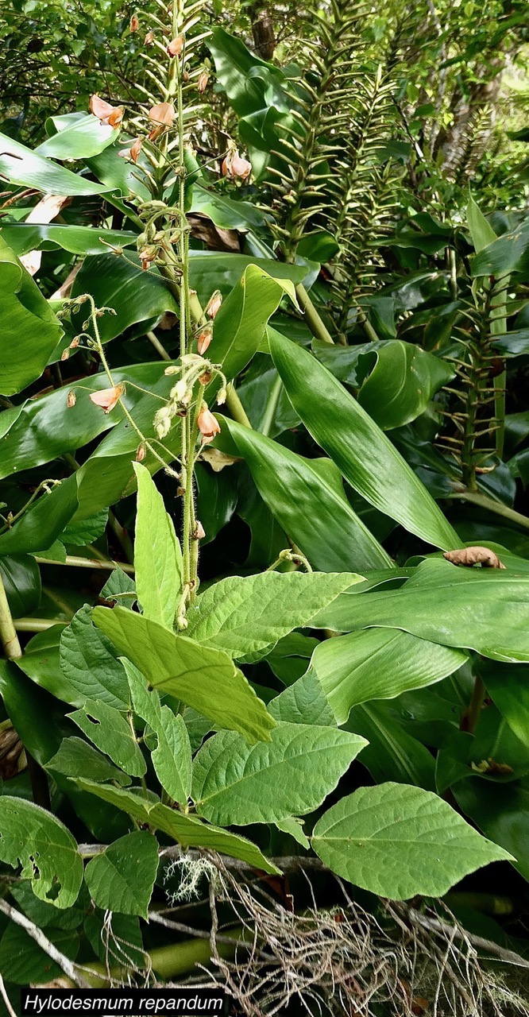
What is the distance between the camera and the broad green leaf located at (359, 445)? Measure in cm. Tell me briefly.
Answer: 64.9 centimeters or so.
